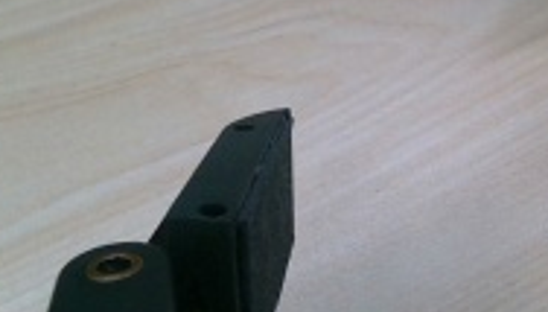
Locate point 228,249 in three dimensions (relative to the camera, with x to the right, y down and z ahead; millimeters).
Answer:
(-5, 11, 78)

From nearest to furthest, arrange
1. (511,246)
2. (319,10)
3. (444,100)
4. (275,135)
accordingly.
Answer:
1. (275,135)
2. (511,246)
3. (444,100)
4. (319,10)

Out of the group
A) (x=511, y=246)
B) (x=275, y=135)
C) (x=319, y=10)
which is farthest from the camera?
(x=319, y=10)

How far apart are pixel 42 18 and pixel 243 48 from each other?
0.202 ft

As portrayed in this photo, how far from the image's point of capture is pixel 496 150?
162 mm

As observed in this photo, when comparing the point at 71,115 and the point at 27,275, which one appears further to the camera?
the point at 71,115

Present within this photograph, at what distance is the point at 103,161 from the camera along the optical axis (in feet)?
0.566

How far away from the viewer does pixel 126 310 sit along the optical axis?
0.069m

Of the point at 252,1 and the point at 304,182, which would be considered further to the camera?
the point at 252,1

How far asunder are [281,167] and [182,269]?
0.027 m

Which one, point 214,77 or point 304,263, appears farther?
point 214,77

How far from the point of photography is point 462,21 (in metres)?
0.188

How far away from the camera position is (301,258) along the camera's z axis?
0.151 meters

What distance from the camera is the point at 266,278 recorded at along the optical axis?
0.089 meters

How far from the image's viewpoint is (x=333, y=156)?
0.166 meters

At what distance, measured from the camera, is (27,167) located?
0.571 feet

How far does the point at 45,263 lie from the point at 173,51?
0.069 m

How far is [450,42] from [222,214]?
4.94 inches

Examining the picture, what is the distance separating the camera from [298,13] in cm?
19.6

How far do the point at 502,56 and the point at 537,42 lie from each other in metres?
0.013

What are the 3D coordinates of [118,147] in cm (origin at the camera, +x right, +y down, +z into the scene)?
(-3.9, -0.2, 17.5)

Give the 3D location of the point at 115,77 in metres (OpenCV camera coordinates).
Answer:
(-0.043, -0.022, 0.188)

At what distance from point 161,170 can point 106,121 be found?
0.077ft
